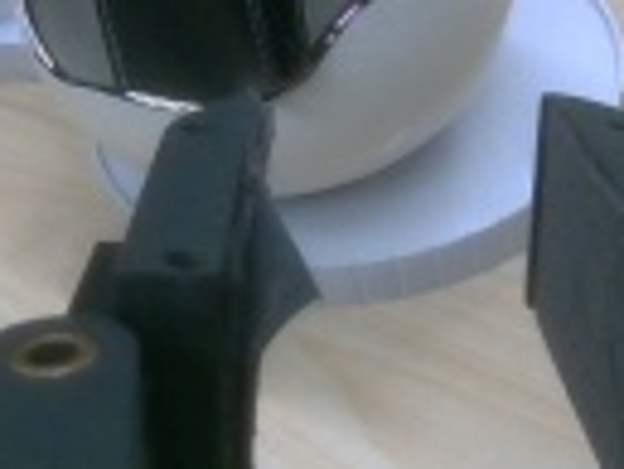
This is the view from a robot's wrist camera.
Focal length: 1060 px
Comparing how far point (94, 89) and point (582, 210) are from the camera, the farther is point (94, 89).
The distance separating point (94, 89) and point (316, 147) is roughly 0.055 m.
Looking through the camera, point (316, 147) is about 0.249 m away.
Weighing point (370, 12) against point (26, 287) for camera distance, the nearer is point (370, 12).
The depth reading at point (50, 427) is 0.063 m.
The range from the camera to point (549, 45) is 0.327 m.
